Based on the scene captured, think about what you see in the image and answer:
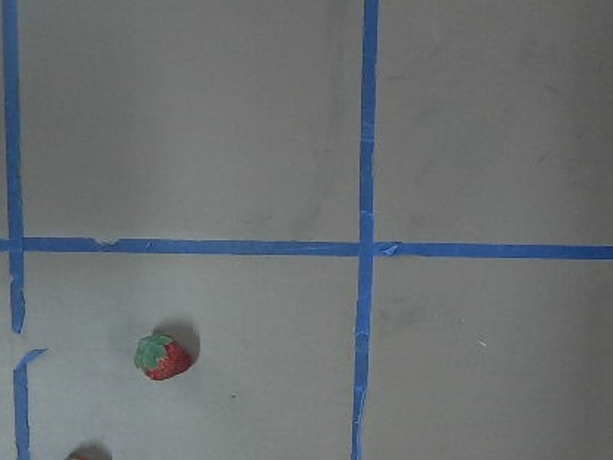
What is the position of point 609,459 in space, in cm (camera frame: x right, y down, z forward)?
(22.9, 17.3, 49.9)

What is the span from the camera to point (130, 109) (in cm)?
47.9

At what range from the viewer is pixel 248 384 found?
494 millimetres

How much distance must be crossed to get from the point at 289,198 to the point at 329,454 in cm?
19.1

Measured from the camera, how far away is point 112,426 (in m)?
0.496

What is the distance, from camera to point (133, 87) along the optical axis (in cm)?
47.8

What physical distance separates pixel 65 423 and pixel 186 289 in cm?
13.2

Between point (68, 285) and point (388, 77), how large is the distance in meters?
0.267

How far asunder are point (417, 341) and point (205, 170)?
0.638 feet

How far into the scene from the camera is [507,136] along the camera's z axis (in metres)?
0.482

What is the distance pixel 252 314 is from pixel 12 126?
20.9cm

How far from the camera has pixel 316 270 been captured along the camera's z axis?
0.488 m

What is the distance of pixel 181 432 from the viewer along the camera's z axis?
19.55 inches

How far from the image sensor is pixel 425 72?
0.478 meters

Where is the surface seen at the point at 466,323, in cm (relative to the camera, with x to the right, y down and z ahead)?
(11.6, 6.8, 49.1)

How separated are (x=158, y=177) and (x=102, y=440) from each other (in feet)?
0.638

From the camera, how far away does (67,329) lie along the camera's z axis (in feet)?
1.609

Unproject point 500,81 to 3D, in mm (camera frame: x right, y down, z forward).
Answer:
(136, -103, 479)
